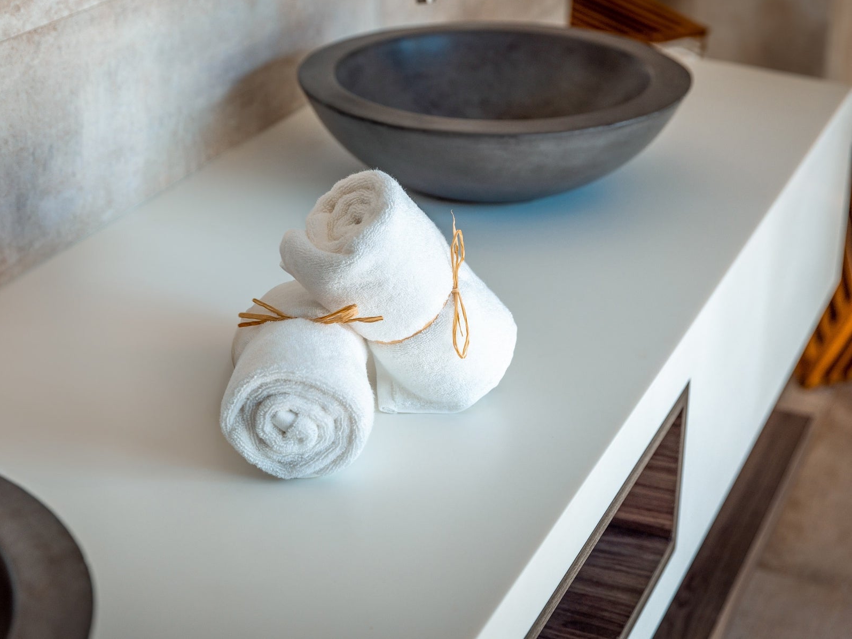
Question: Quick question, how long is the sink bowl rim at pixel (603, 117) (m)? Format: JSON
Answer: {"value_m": 0.39}

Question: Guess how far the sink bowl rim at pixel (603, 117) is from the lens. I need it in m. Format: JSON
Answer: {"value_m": 1.67}

